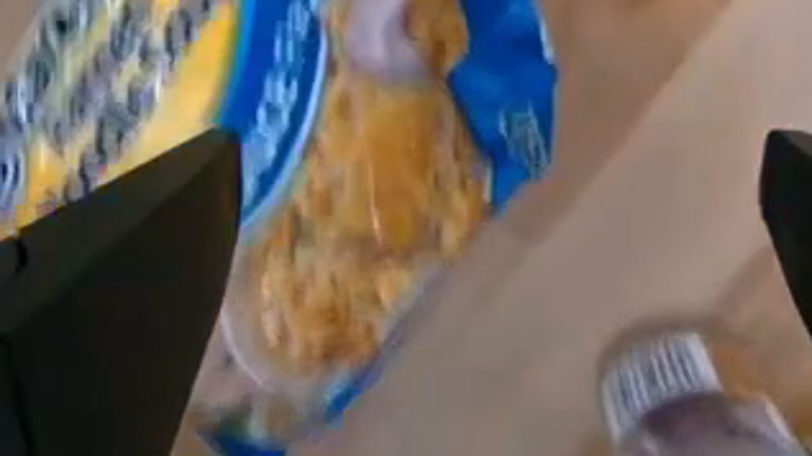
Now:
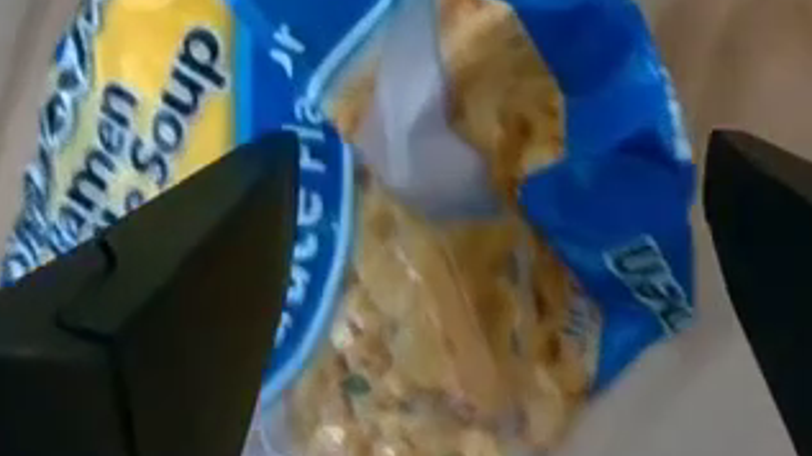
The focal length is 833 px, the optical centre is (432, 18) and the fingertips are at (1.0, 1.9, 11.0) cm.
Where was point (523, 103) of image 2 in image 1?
[443, 29]
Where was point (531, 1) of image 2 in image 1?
out of view
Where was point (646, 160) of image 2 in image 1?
[529, 57]
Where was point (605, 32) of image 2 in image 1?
out of view
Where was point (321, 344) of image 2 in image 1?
[282, 201]
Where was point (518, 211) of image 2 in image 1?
[444, 91]
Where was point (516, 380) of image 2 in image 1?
[436, 206]
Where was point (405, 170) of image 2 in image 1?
[378, 52]
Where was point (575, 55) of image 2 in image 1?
out of view
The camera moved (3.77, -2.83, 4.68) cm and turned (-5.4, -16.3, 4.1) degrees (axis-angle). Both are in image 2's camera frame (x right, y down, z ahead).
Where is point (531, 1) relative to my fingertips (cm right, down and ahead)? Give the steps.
Same point in image 1: out of view, so can't triangulate
Depth by eye ≈ 10.8 cm
Right of the camera = (x − centre x) × depth ÷ focal length = (531 − 432) × 10.8 ÷ 833 = 1.3 cm
Down from the camera = (y − centre y) × depth ÷ focal length = (1 − 18) × 10.8 ÷ 833 = -0.2 cm
From the fingertips = (right, down, depth) − fingertips = (1.3, -0.2, 10.8) − (1.0, 1.9, 11.0) = (0.3, -2.1, -0.2) cm
Is that point where the fingertips would close? no
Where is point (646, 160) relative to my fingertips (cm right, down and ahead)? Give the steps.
Same point in image 1: (529, 57)
Lens distortion: small
With the camera's turn undone = (529, 57) rotated by (5.4, 16.3, -4.1) degrees = (785, -39)
Parallax in y = -39 − 160 = -199 px
Pixels from centre = -39 − 18 = -57 px
Depth = (focal length × move down − pixels from centre × move ahead) ÷ parallax = (833 × (-2.83) − (-57) × 4.68) ÷ (-199) = (-2357.39 − (-266.76)) ÷ (-199) = -2090.63 ÷ (-199) = 10.5 cm
Right of the camera = (x − centre x) × depth ÷ focal length = (646 − 432) × 10.5 ÷ 833 = 2.7 cm
Down from the camera = (y − centre y) × depth ÷ focal length = (160 − 18) × 10.5 ÷ 833 = 1.8 cm
From the fingertips = (right, down, depth) − fingertips = (2.7, 1.8, 10.5) − (1.0, 1.9, 11.0) = (1.7, -0.1, -0.5) cm
Is that point where the fingertips would close? yes
